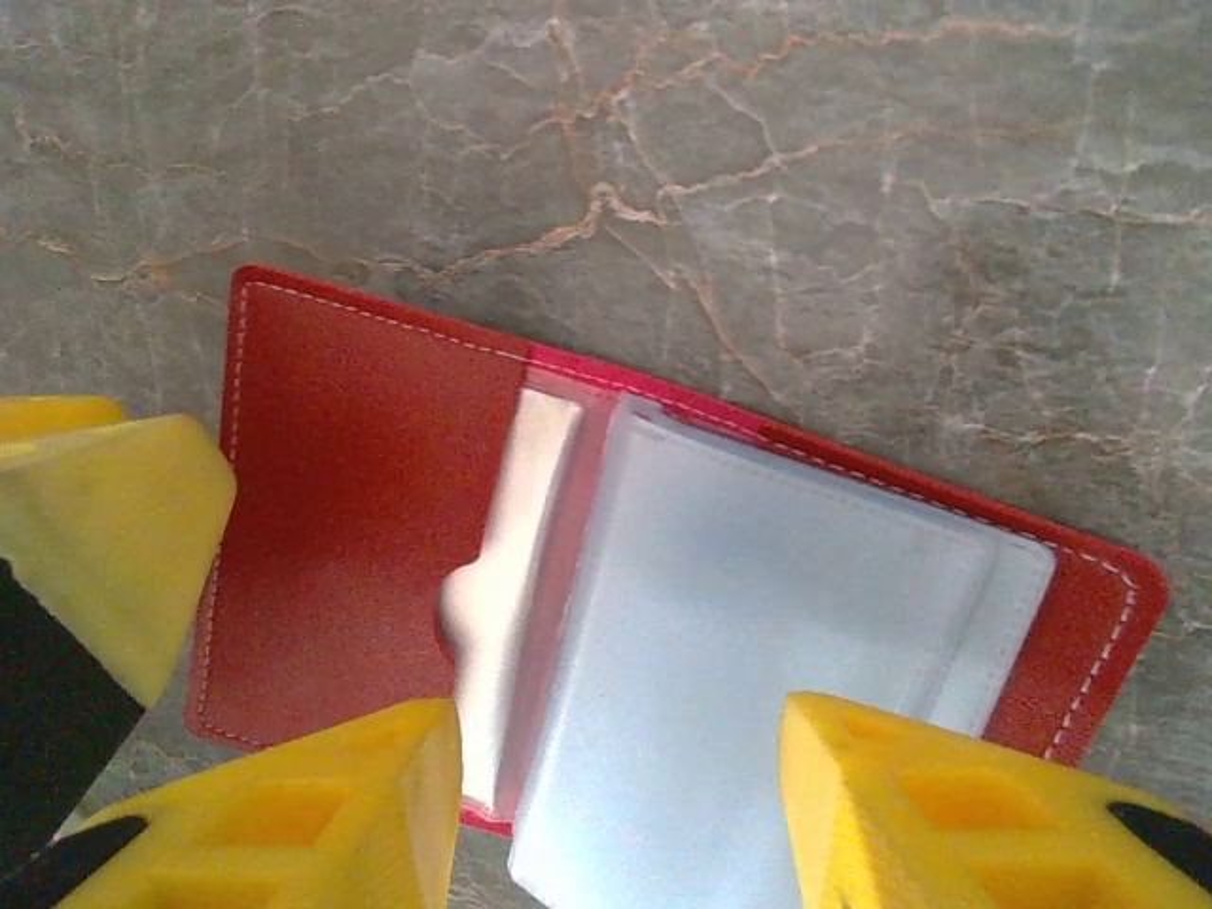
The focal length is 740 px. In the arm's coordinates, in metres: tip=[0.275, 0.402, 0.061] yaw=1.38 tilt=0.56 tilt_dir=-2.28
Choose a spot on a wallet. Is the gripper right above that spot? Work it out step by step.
Wallet: at (582, 548)
Spot straight below the gripper: (696, 643)
Error right in the picture ~ -0.022 m
Error up in the picture ~ 0.011 m
Picture right, in the arm's axes = (cos(yaw), sin(yaw)) = (cos(1.38), sin(1.38)) = (0.190, 0.982)
Picture up, in the arm's axes = (-sin(yaw), cos(yaw)) = (-0.982, 0.190)
Move = error right * picture right + error up * picture up = -0.022 * (0.190, 0.982) + 0.011 * (-0.982, 0.190) = (-0.015, -0.020) m
New position = tip + move = (0.275, 0.402) + (-0.015, -0.020) = (0.260, 0.382) m
Distance to move = sqrt((-0.015)**2 + (-0.020)**2) = 0.025 m
Lined up (within 0.02 m)? 0.025 >= 0.02, so no
